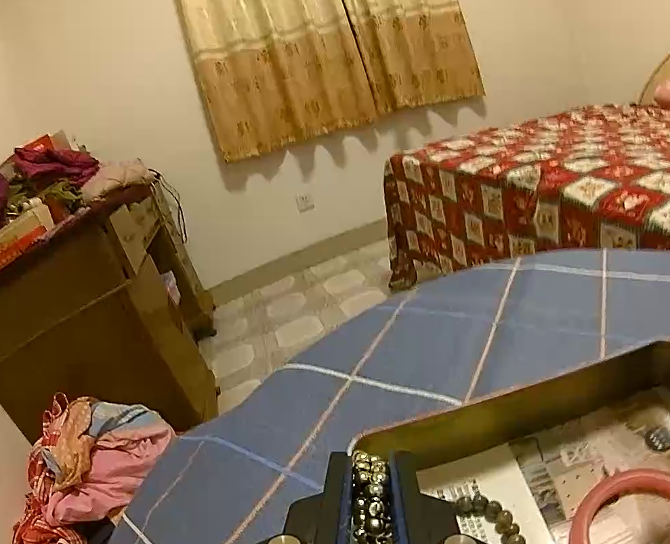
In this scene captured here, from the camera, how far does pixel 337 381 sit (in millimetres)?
314

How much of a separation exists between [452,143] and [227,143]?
118.5 centimetres

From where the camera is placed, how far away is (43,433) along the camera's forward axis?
835 millimetres

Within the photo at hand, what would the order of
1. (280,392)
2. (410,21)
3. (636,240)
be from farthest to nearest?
(410,21) → (636,240) → (280,392)

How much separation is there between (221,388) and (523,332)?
4.573 ft

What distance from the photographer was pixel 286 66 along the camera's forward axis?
1969 millimetres

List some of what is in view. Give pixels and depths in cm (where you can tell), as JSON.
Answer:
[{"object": "blue checked tablecloth", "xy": [498, 317], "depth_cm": 33.2}, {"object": "pink bangle", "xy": [641, 538]}]

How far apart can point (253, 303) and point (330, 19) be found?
158.2 cm

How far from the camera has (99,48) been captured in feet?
5.603

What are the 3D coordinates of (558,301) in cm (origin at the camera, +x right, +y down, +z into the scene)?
(19.4, 1.9, 32.7)

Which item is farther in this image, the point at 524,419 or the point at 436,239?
the point at 436,239

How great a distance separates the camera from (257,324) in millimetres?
1935

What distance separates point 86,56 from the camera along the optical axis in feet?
5.572

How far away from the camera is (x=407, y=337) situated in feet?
1.118

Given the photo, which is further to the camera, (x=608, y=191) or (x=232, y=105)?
(x=232, y=105)

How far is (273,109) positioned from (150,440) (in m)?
1.676

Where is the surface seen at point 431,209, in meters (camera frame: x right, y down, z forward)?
(0.287, -0.196, 1.242)

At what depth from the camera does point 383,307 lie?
0.392 m
